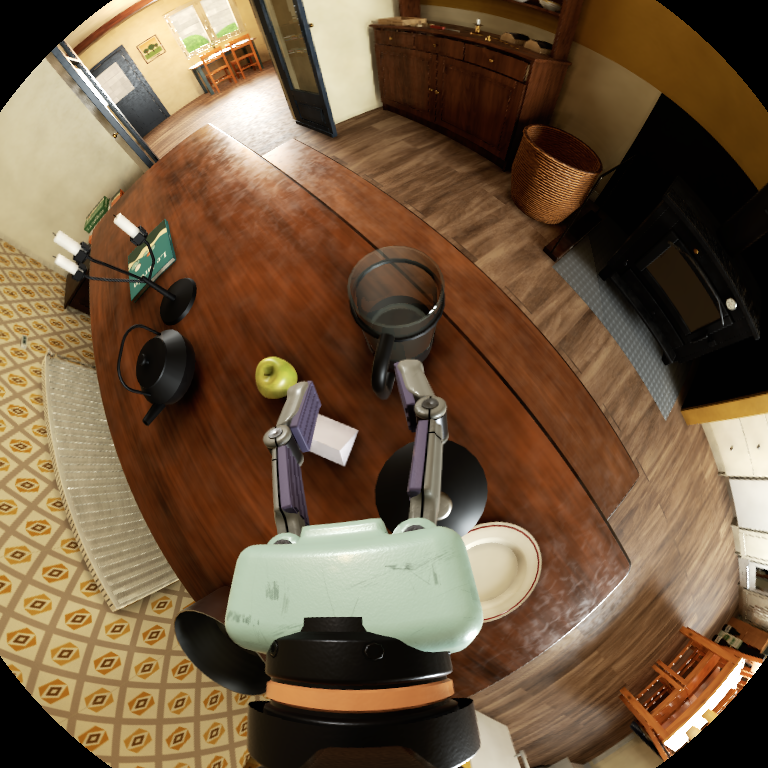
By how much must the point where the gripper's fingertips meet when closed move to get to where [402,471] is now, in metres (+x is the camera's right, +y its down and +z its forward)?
(0.029, 0.069, 0.112)

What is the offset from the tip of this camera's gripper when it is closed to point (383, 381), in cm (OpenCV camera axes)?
(1.2, -1.0, 15.6)

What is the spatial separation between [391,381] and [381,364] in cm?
10.1

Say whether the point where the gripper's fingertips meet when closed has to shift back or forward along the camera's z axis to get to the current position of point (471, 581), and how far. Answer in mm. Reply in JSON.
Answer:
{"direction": "back", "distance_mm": 86}

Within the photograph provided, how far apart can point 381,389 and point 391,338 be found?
0.053 meters

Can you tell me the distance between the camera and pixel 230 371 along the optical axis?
0.459 metres

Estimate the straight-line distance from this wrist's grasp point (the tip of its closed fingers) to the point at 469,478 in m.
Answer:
0.158

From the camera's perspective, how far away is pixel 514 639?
0.325 metres

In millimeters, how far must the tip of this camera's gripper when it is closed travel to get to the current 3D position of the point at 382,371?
152

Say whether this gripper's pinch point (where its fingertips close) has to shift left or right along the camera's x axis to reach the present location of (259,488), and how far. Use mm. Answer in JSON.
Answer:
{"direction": "left", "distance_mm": 193}

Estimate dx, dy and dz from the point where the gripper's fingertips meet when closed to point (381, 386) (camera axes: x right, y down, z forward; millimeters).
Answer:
(10, -5, 159)

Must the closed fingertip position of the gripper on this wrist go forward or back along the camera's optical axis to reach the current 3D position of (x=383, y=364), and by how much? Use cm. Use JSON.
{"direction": "forward", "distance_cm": 14.9}

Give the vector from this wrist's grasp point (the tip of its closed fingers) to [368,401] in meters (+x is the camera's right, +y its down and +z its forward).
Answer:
(-0.010, 0.019, 0.300)

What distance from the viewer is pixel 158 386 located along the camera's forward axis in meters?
0.379

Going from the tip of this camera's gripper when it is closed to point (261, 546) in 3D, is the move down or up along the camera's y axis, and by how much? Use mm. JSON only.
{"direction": "down", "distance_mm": 31}

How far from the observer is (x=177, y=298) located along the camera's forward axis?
490 millimetres

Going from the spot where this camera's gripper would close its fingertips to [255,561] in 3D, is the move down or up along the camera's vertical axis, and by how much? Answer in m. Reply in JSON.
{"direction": "down", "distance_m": 0.032}

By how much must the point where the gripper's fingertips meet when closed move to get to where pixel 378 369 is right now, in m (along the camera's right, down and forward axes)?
(0.008, -0.022, 0.149)

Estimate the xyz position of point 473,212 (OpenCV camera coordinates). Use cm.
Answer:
(50.9, -97.6, 135.7)
